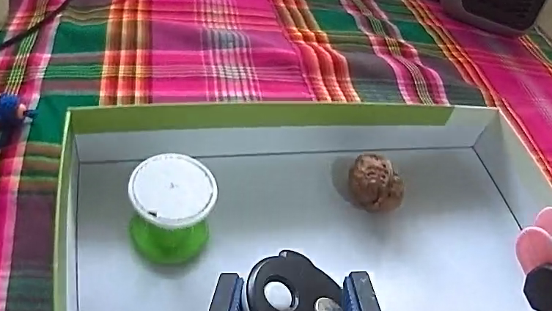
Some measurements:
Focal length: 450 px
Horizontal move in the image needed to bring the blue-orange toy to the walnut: right.
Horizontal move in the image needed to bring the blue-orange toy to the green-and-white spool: right.
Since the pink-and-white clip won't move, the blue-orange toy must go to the right in the image to meet it.
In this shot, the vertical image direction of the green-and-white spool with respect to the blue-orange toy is down.
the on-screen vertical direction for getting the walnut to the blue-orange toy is up
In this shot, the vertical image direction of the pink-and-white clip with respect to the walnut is down.
